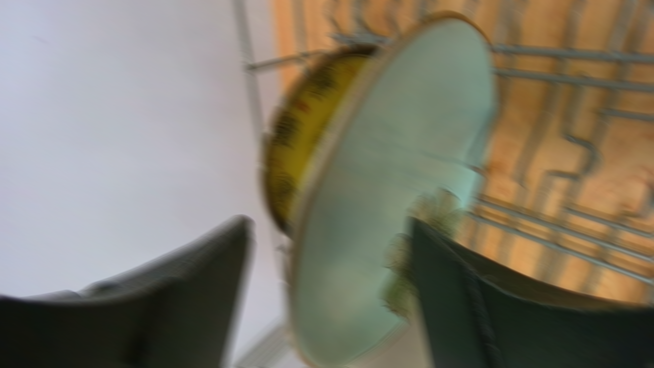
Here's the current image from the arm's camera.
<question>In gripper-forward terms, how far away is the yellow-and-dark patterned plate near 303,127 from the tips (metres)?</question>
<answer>0.09</answer>
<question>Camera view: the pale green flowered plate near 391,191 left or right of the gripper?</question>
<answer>right</answer>
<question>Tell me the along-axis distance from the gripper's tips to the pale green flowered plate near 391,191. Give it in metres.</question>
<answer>0.04</answer>
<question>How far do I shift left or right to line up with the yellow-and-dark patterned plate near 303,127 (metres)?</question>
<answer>left 0.02</answer>
